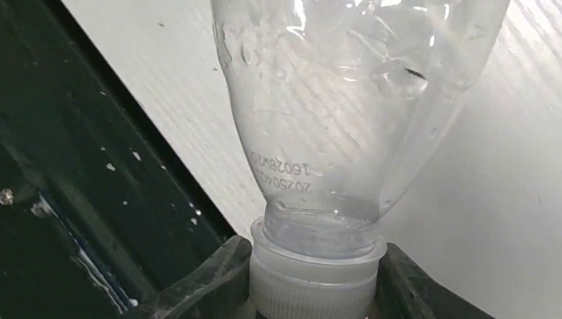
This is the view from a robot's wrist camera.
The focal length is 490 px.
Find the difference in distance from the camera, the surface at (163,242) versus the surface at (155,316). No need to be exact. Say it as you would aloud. Five inches
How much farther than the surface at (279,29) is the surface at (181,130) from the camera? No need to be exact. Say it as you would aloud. Four inches
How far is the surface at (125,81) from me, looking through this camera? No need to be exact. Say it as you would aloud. Eight inches
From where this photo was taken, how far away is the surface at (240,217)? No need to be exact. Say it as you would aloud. Eight inches
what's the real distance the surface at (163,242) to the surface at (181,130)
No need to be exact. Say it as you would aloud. Two inches
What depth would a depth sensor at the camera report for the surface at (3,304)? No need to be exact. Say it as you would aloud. Ten inches
